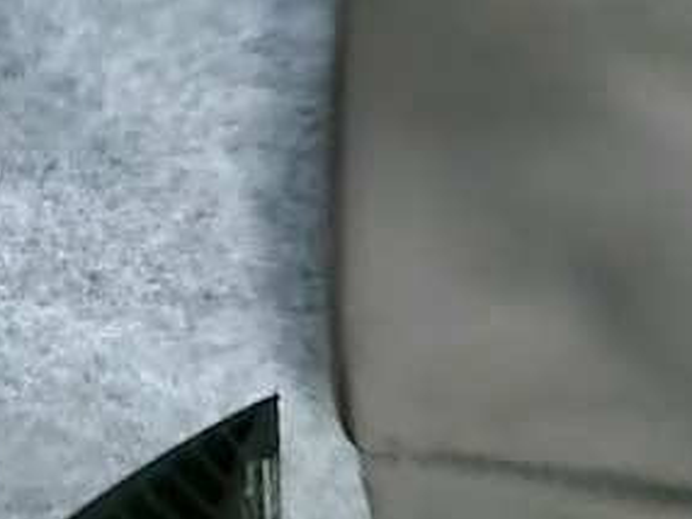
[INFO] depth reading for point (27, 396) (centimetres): 16
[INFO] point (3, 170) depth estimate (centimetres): 14
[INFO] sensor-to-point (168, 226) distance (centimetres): 14
